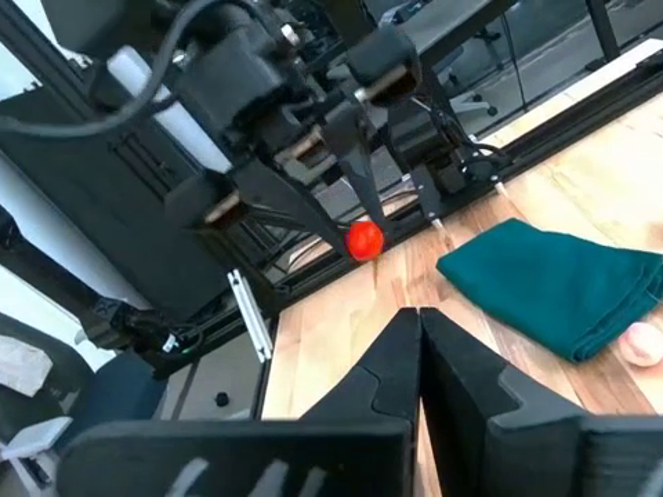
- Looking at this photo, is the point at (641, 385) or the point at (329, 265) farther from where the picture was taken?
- It's the point at (329, 265).
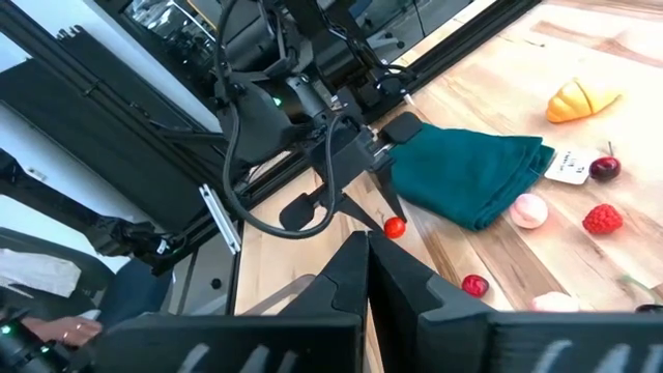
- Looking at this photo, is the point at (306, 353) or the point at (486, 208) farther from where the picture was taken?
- It's the point at (486, 208).
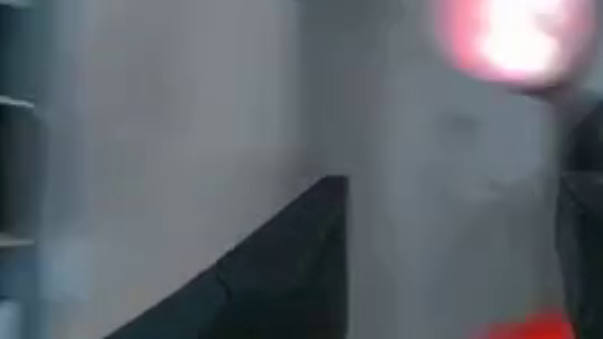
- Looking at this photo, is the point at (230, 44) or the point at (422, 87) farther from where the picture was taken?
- It's the point at (230, 44).
